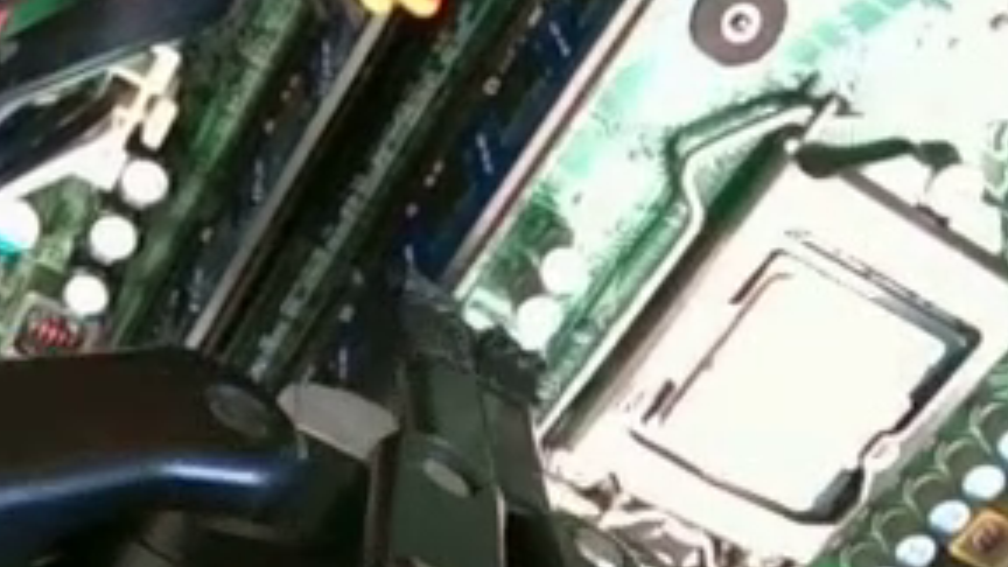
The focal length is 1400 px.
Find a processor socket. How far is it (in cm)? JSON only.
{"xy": [806, 348], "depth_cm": 19.2}
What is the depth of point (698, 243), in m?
0.19
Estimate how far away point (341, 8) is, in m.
0.11
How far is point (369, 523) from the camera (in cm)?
11.2
